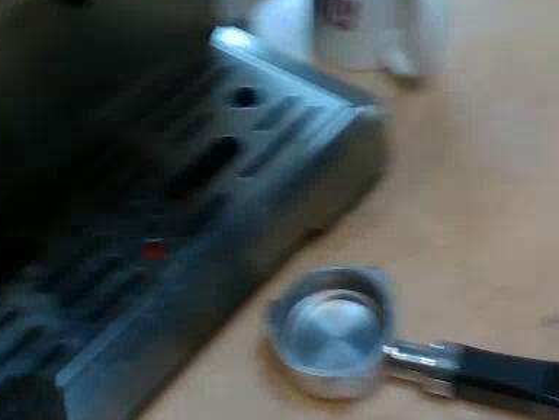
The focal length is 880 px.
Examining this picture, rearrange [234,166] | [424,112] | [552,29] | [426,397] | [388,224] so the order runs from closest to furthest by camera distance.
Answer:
[426,397]
[234,166]
[388,224]
[424,112]
[552,29]

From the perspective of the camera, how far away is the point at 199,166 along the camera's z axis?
464 millimetres

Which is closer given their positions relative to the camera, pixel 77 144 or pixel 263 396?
pixel 263 396

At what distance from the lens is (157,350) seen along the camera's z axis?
399mm

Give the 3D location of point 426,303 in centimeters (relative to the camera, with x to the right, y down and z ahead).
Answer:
(7.8, 4.9, 46.2)

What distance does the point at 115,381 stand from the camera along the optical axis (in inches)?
15.02

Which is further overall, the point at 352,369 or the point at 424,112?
the point at 424,112

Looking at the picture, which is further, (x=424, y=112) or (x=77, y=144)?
(x=424, y=112)

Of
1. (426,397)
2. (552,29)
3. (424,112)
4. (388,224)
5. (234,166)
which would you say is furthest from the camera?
(552,29)

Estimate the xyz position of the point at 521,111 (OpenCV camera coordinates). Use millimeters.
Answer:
(156, -63, 562)

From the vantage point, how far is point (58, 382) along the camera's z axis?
0.374 m

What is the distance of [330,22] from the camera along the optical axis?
0.578 meters

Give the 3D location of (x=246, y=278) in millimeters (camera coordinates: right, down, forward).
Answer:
(-17, 34, 442)

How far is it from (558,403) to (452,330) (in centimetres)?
6.9

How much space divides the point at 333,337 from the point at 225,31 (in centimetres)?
21.6

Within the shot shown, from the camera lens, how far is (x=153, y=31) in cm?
50.3

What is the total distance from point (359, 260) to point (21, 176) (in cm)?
18.3

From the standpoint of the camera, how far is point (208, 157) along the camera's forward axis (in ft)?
1.533

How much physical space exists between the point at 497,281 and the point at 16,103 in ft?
0.866

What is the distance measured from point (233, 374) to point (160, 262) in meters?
0.068

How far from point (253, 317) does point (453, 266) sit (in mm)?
113

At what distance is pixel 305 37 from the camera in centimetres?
62.3

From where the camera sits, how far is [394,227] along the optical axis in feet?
1.637
